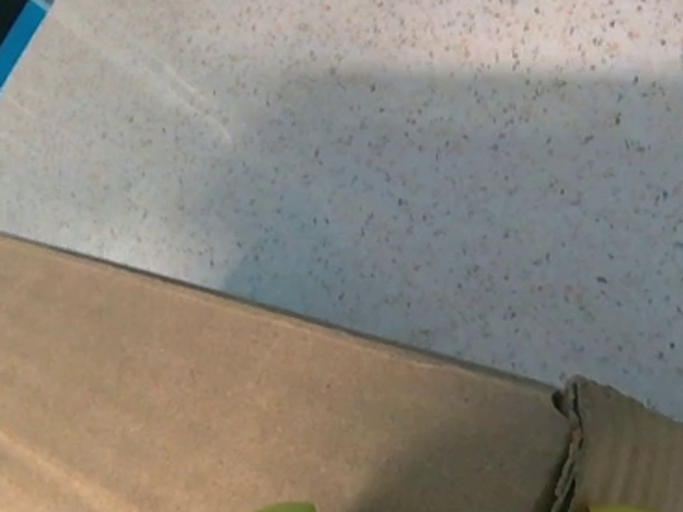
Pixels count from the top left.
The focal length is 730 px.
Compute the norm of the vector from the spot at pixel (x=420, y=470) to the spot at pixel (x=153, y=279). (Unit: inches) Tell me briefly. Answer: About 3.4 in, straight-line.
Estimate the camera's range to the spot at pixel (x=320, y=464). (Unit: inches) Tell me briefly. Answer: 4.5 in, roughly.
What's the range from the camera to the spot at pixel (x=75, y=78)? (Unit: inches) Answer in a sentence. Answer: I'd estimate 24.2 in.
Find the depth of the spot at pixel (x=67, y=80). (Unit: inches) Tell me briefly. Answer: Estimated at 24.4 in.
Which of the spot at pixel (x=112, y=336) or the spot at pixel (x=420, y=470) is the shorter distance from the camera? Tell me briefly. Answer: The spot at pixel (x=420, y=470).
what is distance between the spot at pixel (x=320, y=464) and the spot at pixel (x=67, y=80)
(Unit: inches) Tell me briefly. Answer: Around 22.7 in.
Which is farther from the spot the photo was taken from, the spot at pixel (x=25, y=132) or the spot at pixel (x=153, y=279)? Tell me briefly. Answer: Looks like the spot at pixel (x=25, y=132).
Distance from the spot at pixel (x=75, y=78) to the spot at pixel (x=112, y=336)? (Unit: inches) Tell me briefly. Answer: Best guess: 19.9 in.
